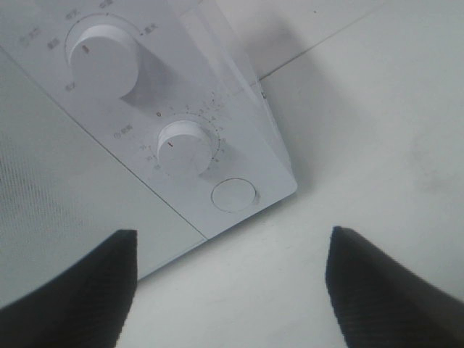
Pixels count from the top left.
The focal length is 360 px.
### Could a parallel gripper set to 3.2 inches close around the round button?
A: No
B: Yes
B

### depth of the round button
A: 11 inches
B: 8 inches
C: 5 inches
A

